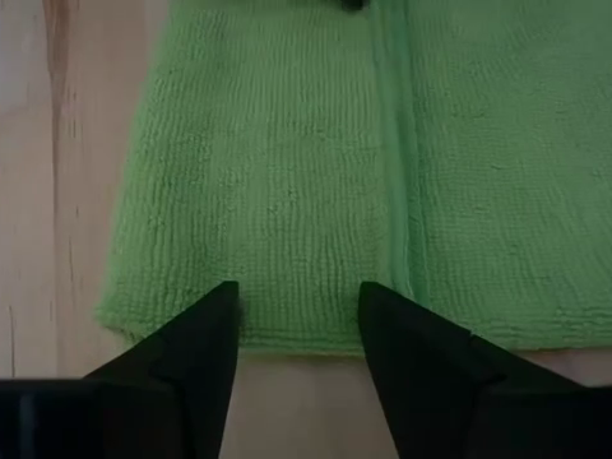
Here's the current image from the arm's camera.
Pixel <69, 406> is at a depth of 3.2 cm.
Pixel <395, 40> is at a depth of 16.4 cm.
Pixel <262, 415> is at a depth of 10.6 cm.
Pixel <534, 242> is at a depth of 12.9 cm.
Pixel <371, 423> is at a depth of 10.5 cm.
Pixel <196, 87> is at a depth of 15.0 cm.
